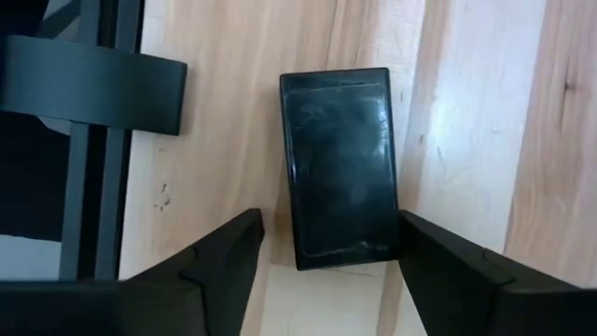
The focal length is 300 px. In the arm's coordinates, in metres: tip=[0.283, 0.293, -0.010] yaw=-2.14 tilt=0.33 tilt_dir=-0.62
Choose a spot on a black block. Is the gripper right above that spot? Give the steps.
Black block: pixel (339, 168)
Going straight down, the gripper lands at: (327, 221)
Offset right in the image ~ 0.001 m
Offset up in the image ~ 0.019 m
Image right, in the arm's axes = (cos(yaw), sin(yaw)) = (cos(-2.14), sin(-2.14)) = (-0.539, -0.842)
Image up, in the arm's axes = (-sin(yaw), cos(yaw)) = (0.842, -0.539)
Move = offset right * image right + offset up * image up = 0.001 * (-0.539, -0.842) + 0.019 * (0.842, -0.539) = (0.015, -0.011) m
New position = tip + move = (0.283, 0.293) + (0.015, -0.011) = (0.298, 0.282) m
Length of the move = sqrt(0.015**2 + (-0.011)**2) = 0.019 m
Lined up (within 0.02 m)? 0.019 < 0.02, so yes
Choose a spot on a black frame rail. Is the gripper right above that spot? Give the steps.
Black frame rail: pixel (76, 196)
Going straight down, the gripper lands at: (327, 221)
Offset right in the image ~ -0.085 m
Offset up in the image ~ 0.010 m
Image right, in the arm's axes = (cos(yaw), sin(yaw)) = (cos(-2.14), sin(-2.14)) = (-0.539, -0.842)
Image up, in the arm's axes = (-sin(yaw), cos(yaw)) = (0.842, -0.539)
Move = offset right * image right + offset up * image up = -0.085 * (-0.539, -0.842) + 0.010 * (0.842, -0.539) = (0.054, 0.066) m
New position = tip + move = (0.283, 0.293) + (0.054, 0.066) = (0.337, 0.359) m
Length of the move = sqrt(0.054**2 + 0.066**2) = 0.085 m
Lined up (within 0.02 m)? 0.085 >= 0.02, so no
